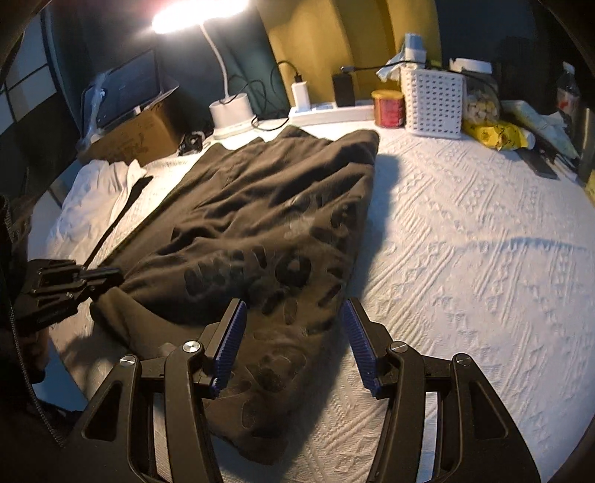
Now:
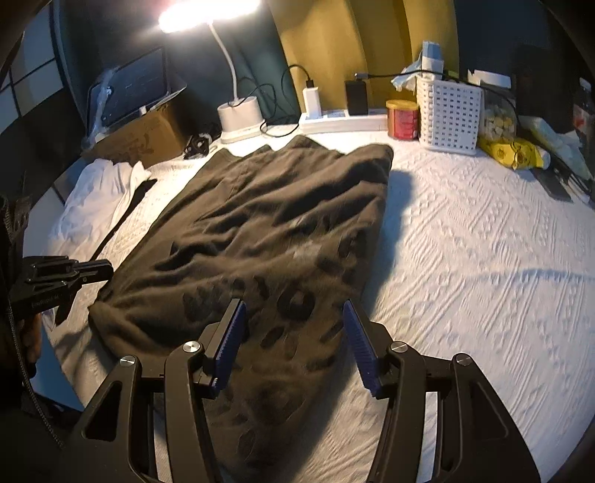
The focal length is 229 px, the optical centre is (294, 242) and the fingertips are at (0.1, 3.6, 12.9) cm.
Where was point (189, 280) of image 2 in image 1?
[190, 258]
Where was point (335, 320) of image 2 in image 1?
[331, 285]
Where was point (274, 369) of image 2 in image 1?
[275, 334]
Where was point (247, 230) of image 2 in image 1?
[244, 213]
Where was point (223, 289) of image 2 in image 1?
[223, 261]
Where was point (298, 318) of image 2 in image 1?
[295, 284]
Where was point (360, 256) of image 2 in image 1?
[352, 228]
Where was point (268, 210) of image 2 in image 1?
[263, 194]
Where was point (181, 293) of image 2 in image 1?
[182, 271]
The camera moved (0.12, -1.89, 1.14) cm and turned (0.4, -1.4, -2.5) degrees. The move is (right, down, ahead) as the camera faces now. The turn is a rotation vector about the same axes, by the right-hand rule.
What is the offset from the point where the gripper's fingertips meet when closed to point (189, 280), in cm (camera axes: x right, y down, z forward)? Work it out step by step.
Match in image 1: (190, 258)
Lens distortion: too large to triangulate
Estimated depth ≈ 17.7 cm
Right of the camera ≈ -8.9 cm
Down from the camera ≈ 3.3 cm
From the fingertips = (right, down, depth) − fingertips = (-8.9, 3.3, 17.7) − (0.1, 3.6, 12.9) = (-9.0, -0.3, 4.8) cm
Between the fingers? no
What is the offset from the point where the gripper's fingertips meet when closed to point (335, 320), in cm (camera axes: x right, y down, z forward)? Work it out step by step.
Match in image 1: (331, 285)
Lens distortion: too large to triangulate
Estimated depth ≈ 13.5 cm
Right of the camera ≈ 2.6 cm
Down from the camera ≈ 4.9 cm
From the fingertips = (right, down, depth) − fingertips = (2.6, 4.9, 13.5) − (0.1, 3.6, 12.9) = (2.5, 1.3, 0.6) cm
Between the fingers? maybe
